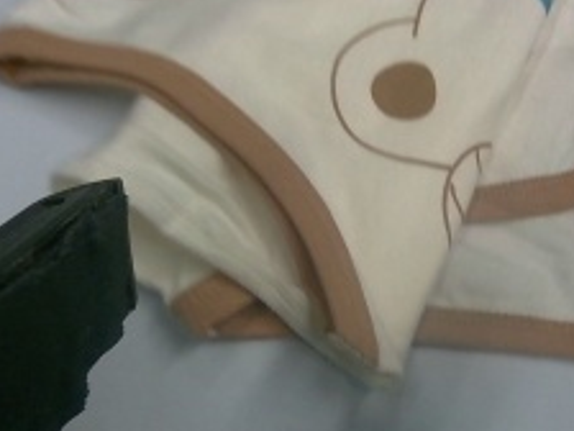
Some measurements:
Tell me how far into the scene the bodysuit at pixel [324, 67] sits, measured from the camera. It's about 0.173 meters away.
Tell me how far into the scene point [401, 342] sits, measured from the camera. It's about 0.142 meters away.
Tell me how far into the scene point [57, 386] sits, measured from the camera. It's about 0.076 meters away.
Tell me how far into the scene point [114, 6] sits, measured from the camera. It's about 0.194 meters away.
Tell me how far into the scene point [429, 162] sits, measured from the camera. It's about 0.159 meters away.
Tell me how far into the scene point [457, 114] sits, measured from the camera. It's about 0.166 meters away.
